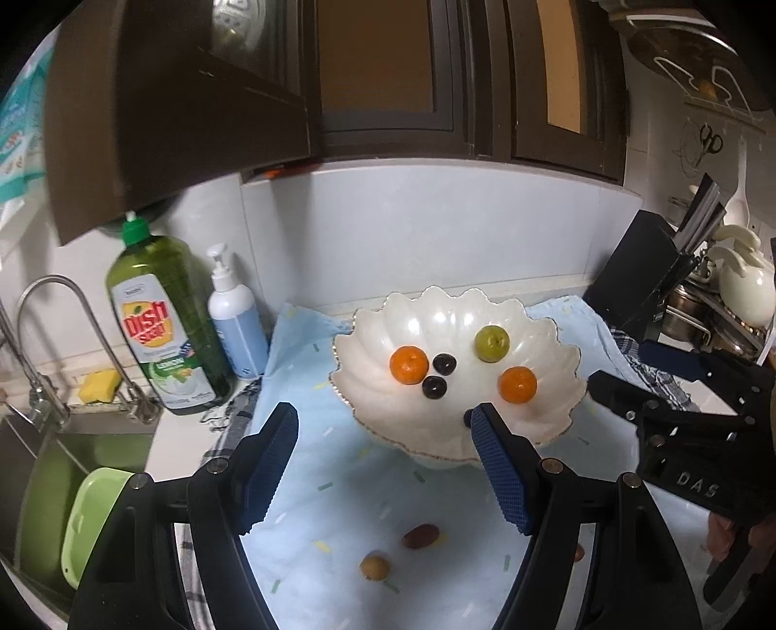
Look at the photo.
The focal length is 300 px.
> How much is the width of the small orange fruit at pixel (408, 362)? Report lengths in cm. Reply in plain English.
Somewhere near 4.6cm.
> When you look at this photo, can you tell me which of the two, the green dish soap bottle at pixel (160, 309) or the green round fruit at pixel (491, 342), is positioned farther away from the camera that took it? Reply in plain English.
The green round fruit is further.
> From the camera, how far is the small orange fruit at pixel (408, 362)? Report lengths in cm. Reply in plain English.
Roughly 34.2cm.
